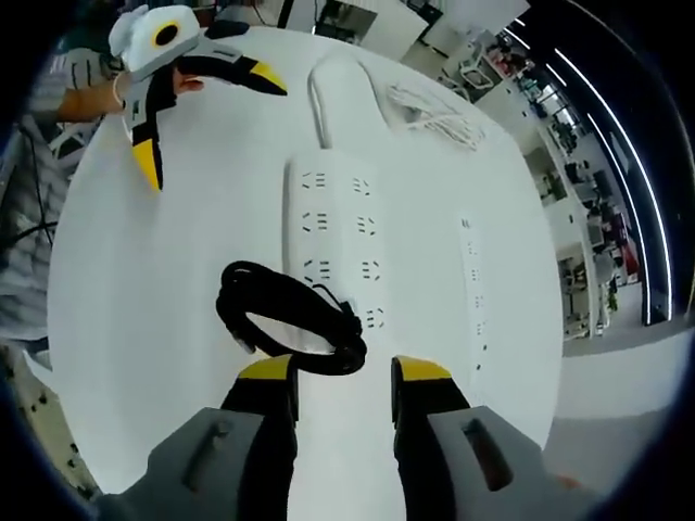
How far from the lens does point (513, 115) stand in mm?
1580

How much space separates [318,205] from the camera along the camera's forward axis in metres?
0.21

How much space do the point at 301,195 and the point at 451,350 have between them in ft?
0.88

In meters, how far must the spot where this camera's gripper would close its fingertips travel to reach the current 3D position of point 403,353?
0.14

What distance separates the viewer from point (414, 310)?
26.1cm

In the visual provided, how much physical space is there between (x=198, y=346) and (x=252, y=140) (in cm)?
23.4

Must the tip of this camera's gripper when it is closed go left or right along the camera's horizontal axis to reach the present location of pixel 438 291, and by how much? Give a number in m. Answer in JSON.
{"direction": "right", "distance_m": 0.109}

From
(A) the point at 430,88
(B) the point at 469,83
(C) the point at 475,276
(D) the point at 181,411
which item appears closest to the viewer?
(D) the point at 181,411

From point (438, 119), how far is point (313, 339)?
1.362 feet

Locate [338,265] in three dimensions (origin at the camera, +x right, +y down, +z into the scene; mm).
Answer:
(-7, 5, 204)

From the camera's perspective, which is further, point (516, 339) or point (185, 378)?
point (516, 339)

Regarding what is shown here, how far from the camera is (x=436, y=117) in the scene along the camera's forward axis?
0.34m

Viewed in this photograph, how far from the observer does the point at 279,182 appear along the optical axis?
9.23 inches

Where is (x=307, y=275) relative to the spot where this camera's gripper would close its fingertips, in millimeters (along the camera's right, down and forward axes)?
(-45, -42, 70)

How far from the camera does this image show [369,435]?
20.2 centimetres

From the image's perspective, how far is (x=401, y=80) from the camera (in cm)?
39.9

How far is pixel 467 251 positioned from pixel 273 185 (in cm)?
29.4

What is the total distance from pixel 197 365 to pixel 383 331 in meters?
0.18

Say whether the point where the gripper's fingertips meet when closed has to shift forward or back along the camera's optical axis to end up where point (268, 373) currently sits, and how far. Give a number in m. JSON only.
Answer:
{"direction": "back", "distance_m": 0.044}

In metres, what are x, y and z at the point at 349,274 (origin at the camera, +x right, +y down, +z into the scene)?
(0.003, 0.013, 0.206)

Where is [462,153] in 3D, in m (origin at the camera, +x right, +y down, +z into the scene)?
(0.244, -0.224, 0.402)

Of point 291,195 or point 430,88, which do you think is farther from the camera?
point 430,88

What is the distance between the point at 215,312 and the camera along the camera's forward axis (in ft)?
0.59

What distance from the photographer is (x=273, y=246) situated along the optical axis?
0.22 metres

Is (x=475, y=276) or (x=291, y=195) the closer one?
(x=291, y=195)

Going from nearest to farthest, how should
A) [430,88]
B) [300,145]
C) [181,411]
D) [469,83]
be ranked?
1. [181,411]
2. [300,145]
3. [430,88]
4. [469,83]

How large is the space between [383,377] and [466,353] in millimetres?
144
